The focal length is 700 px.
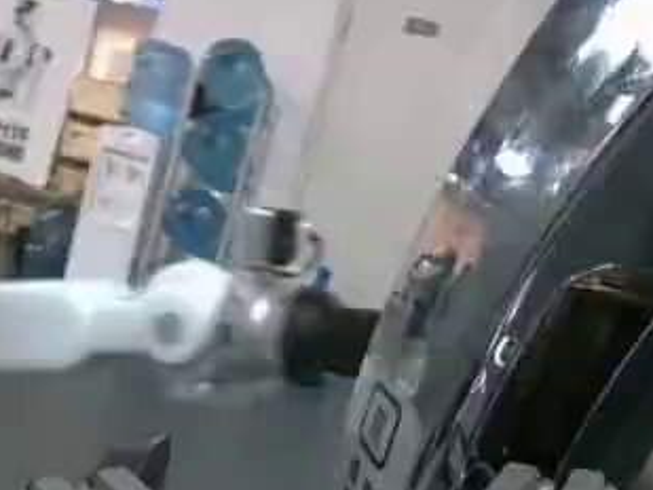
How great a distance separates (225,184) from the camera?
6.904 feet

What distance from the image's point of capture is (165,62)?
82.94 inches

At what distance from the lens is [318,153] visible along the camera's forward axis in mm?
2299

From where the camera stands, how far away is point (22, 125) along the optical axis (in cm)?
234.7

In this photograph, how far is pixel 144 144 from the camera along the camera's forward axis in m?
2.092

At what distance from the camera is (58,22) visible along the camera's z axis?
7.579ft

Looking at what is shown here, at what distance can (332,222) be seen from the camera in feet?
7.591
